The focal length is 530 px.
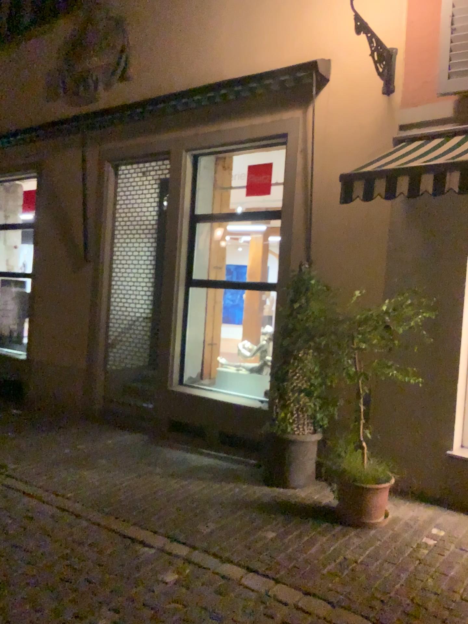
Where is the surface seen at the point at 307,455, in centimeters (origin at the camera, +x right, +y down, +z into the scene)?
(60, 122, 424)

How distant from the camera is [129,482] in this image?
4895 mm

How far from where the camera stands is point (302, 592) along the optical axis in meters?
3.22

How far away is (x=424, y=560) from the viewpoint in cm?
359

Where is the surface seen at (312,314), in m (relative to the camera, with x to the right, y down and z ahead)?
(0.67, 0.08, 4.43)

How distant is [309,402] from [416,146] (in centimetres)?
224

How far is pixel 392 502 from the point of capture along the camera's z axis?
476cm

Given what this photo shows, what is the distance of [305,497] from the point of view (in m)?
4.33

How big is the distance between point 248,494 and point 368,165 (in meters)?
2.93

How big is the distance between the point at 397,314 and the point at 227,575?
2.17 m

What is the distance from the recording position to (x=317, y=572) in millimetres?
3436

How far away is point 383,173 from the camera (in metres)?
3.83

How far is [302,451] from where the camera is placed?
424 cm

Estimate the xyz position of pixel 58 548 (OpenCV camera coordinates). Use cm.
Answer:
(-121, 169, 364)

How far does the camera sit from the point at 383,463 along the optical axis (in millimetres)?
4320

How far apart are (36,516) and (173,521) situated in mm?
1086
